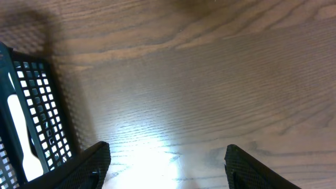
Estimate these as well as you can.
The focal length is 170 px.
By how much should the gripper move forward to bring its tips level with the dark basket seen at (31, 105)?
4.7 in
Which direction, left or right, aligns the end effector with the dark basket seen at (31, 105)?
Left
